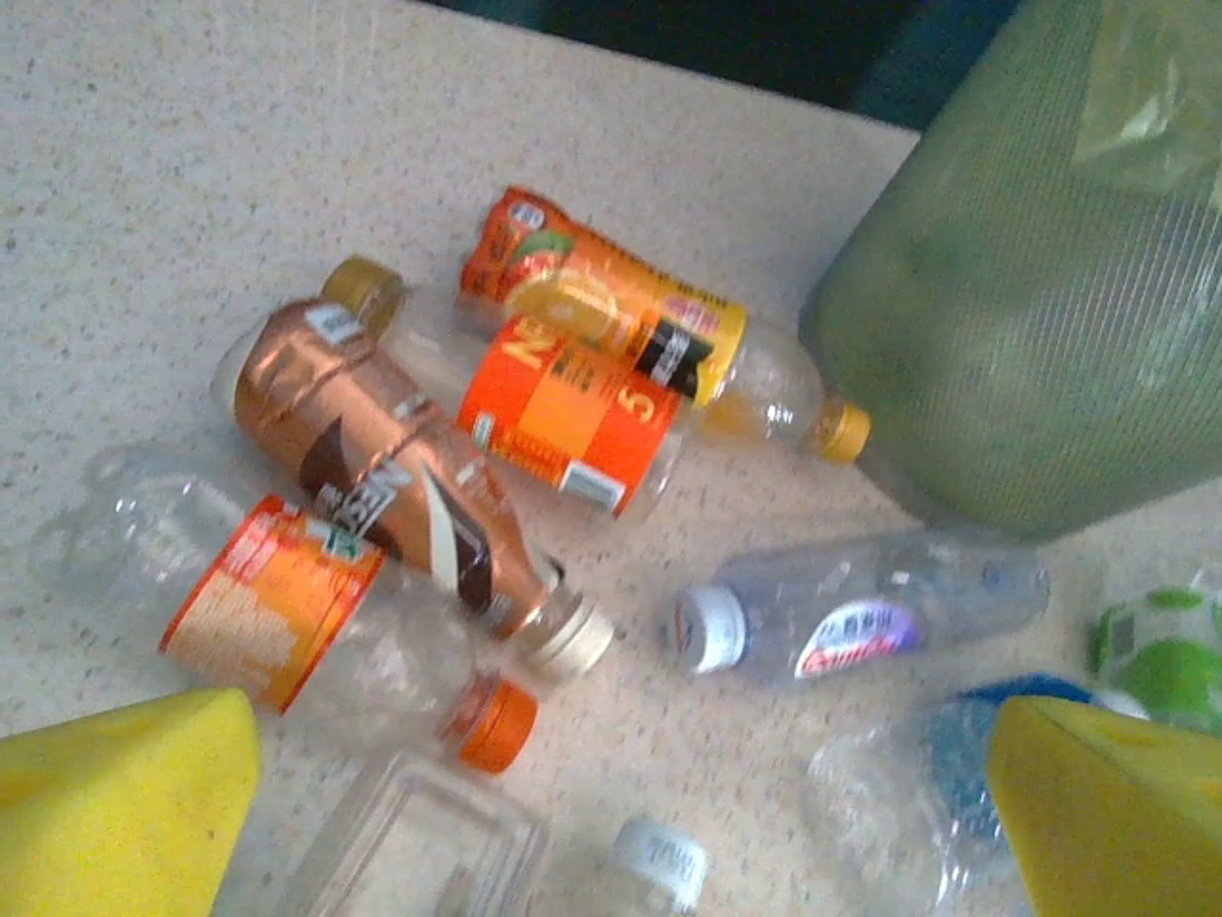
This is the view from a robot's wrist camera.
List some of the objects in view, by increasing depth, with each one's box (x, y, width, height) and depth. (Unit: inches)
clear plastic container: [275, 753, 273, 164]; 7.7 in
clear plastic bottle: [32, 445, 505, 327]; 8.3 in
clear plastic bottle: [664, 529, 386, 155]; 11.0 in
green mesh trash bin: [800, 0, 422, 541]; 11.8 in

